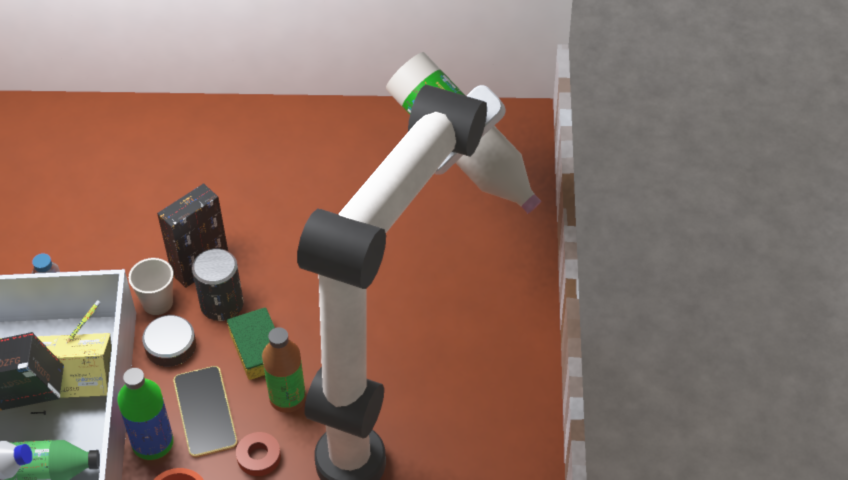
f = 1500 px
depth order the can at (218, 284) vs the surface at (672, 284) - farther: surface at (672, 284)
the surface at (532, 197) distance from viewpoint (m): 2.42
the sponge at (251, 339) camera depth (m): 2.46
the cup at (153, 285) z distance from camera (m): 2.55
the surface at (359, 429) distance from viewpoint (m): 2.17
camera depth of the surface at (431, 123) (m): 2.13
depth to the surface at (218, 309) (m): 2.50
